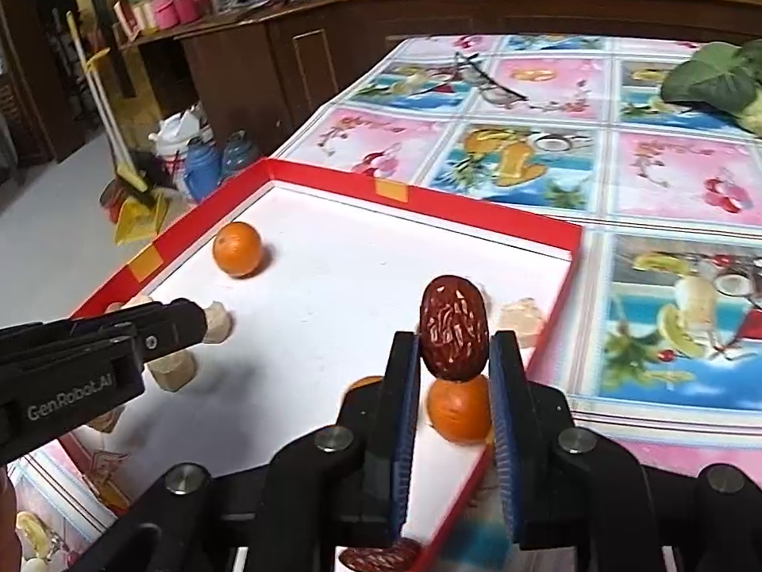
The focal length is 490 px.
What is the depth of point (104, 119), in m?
1.53
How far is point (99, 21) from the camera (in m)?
1.54
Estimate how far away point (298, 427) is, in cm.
20.5
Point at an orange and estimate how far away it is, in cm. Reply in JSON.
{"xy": [237, 247], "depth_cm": 27.7}
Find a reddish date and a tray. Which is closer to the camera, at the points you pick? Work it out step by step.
Reddish date: at (453, 311), depth ≈ 12.0 cm
Tray: at (356, 247), depth ≈ 30.8 cm
Comparison: 12.0 < 30.8
Closer: reddish date
